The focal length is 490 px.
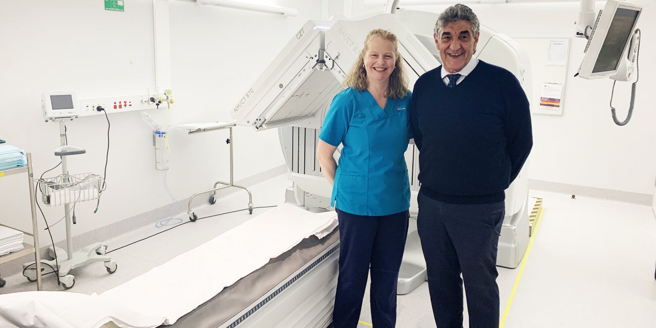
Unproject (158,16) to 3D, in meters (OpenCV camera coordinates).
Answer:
(-1.35, -1.18, 3.94)

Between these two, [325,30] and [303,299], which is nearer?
[303,299]

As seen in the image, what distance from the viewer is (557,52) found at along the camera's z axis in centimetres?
506

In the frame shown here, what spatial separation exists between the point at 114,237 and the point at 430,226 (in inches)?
108

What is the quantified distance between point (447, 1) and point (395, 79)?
12.4 feet

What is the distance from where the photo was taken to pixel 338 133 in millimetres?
2111

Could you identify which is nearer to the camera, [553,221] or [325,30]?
[325,30]

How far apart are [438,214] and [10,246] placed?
233 centimetres

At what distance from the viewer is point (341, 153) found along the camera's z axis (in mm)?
2154

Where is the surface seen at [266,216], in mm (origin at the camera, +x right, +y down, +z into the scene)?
(-310, 262, 2477)

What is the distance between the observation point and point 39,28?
10.4 feet

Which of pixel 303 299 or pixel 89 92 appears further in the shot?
pixel 89 92

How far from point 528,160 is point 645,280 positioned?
3.94 feet

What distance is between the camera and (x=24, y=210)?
3.22m

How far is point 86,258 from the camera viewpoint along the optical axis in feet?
10.5

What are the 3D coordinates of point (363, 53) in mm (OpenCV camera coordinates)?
(149, -471, 2098)

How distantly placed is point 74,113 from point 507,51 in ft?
9.01

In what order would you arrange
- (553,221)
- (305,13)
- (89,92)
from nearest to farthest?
(89,92)
(553,221)
(305,13)

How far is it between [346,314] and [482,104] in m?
1.11

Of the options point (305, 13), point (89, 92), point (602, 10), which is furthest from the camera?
point (305, 13)

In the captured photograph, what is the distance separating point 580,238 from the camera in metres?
3.99

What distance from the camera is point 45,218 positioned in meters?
3.27

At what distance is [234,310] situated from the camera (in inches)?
66.9
